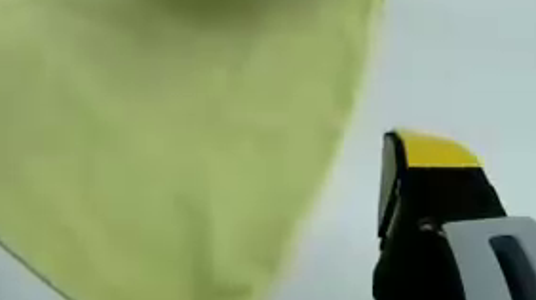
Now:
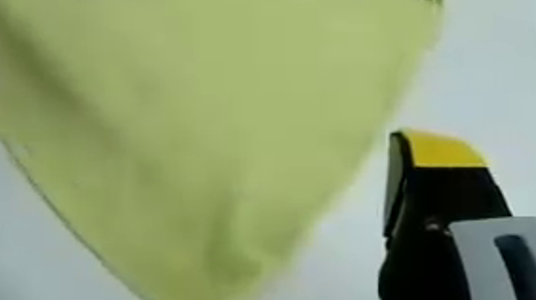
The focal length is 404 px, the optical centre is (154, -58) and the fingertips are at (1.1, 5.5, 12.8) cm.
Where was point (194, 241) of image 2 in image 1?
[175, 271]
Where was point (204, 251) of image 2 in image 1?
[187, 279]
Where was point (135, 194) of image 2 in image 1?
[105, 233]
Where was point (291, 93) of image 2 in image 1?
[243, 109]
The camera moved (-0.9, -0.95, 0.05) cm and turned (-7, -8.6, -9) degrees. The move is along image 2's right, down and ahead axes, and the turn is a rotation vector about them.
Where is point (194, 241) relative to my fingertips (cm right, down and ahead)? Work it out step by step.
Same point in image 1: (175, 271)
Lens distortion: too large to triangulate
Estimated depth: about 14.4 cm
Right of the camera: about 1.8 cm
Down from the camera: about 13.4 cm
Offset = (right, down, depth) - fingertips = (1.8, 13.4, 14.4) - (1.1, 5.5, 12.8) = (0.7, 7.9, 1.6) cm
Would the fingertips close on that exact spot? no
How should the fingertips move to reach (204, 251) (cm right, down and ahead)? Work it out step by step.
Same point in image 1: (187, 279)
Lens distortion: too large to triangulate
Estimated depth: about 13.9 cm
Right of the camera: about 2.2 cm
Down from the camera: about 13.6 cm
Offset = (right, down, depth) - fingertips = (2.2, 13.6, 13.9) - (1.1, 5.5, 12.8) = (1.1, 8.1, 1.1) cm
Would the fingertips close on that exact spot? no
